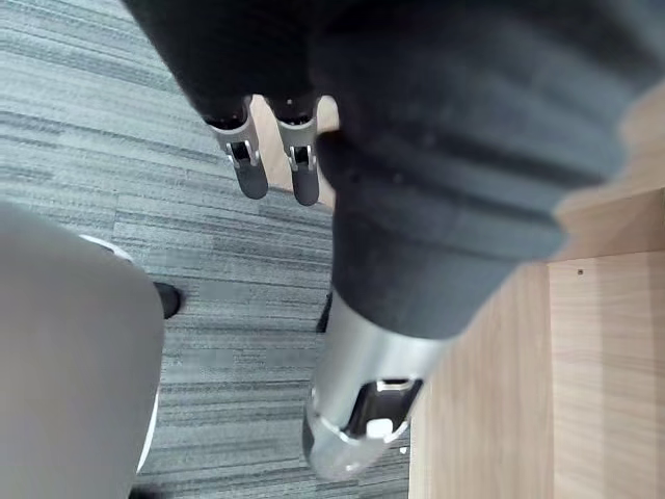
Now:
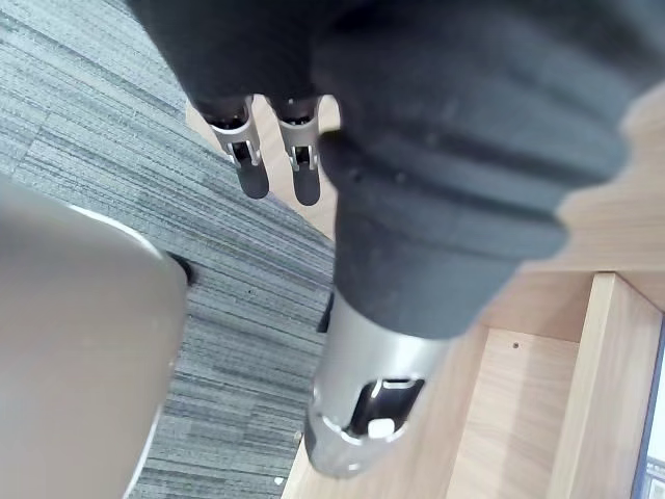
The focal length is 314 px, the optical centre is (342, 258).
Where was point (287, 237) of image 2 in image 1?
hidden
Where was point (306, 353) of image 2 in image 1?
hidden
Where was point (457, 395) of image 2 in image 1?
[537, 333]
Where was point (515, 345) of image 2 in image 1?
[580, 272]
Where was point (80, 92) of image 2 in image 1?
[135, 168]
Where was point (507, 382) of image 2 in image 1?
[582, 306]
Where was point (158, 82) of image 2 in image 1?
[194, 137]
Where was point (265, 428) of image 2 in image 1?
hidden
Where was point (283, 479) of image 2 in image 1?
[406, 449]
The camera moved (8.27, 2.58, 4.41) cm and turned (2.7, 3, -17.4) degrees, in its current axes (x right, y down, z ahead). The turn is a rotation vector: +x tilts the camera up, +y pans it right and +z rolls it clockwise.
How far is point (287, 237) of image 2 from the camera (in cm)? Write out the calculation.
Same point in image 1: hidden, so can't triangulate
Depth by eye ≈ 62.3 cm
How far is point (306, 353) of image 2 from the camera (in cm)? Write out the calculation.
Same point in image 1: hidden, so can't triangulate
Depth by eye ≈ 63.1 cm
